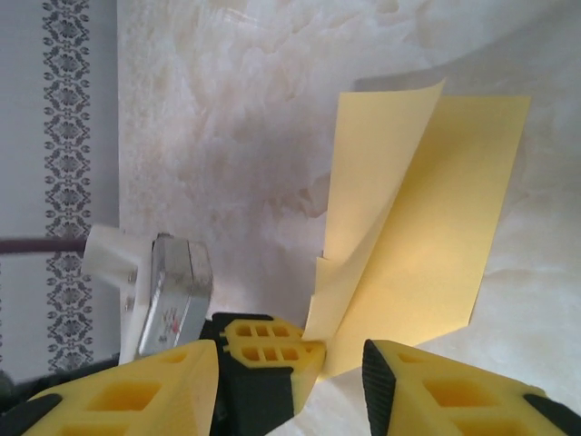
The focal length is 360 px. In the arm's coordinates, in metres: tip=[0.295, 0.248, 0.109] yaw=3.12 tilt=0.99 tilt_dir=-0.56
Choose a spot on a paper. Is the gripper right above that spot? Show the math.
Paper: at (416, 292)
Where the gripper would land: (474, 302)
Gap right in the picture: about -0.028 m
Gap up in the picture: about -0.001 m
Picture right, in the arm's axes = (cos(yaw), sin(yaw)) = (cos(3.12), sin(3.12)) = (-1.000, 0.022)
Picture up, in the arm's axes = (-sin(yaw), cos(yaw)) = (-0.022, -1.000)
Move = gap right * picture right + gap up * picture up = -0.028 * (-1.000, 0.022) + (-0.001) * (-0.022, -1.000) = (0.028, 0.000) m
New position = tip + move = (0.295, 0.248) + (0.028, 0.000) = (0.323, 0.248) m
Length of the move = sqrt(0.028^2 + 0.000^2) = 0.028 m
Lined up (within 0.02 m)? 0.028 >= 0.02, so no
